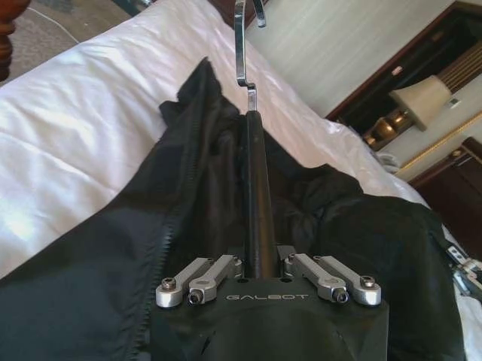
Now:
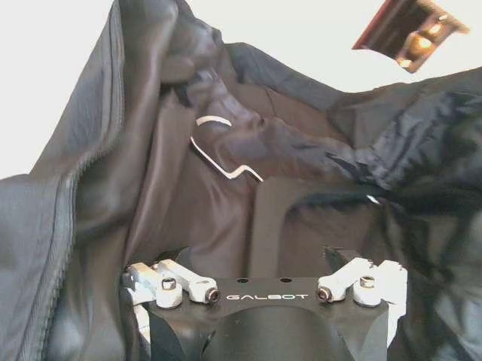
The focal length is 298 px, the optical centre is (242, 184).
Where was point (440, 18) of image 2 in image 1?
[404, 112]
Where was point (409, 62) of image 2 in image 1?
[373, 141]
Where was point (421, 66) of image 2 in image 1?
[383, 147]
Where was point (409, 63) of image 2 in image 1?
[373, 141]
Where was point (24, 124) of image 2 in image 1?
[97, 154]
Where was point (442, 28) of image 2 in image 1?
[404, 121]
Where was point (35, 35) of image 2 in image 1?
[102, 80]
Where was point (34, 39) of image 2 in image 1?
[102, 83]
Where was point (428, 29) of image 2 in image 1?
[394, 119]
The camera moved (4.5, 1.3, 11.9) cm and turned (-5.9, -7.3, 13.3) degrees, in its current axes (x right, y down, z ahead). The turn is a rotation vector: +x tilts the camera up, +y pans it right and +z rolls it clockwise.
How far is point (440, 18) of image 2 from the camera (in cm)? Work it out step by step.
Same point in image 1: (404, 112)
Lens distortion: small
With the camera's turn undone = (404, 112) rotated by (5.9, 7.3, -13.3) degrees = (437, 26)
Disparity in y = 26 - 18 = 8 px, too small to triangulate
Depth: about 222.4 cm
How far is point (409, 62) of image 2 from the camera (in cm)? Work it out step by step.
Same point in image 1: (373, 141)
Lens distortion: small
With the camera's turn undone = (373, 141) rotated by (5.9, 7.3, -13.3) degrees = (406, 69)
Disparity in y = 69 - 62 = 7 px, too small to triangulate
Depth: about 243.6 cm
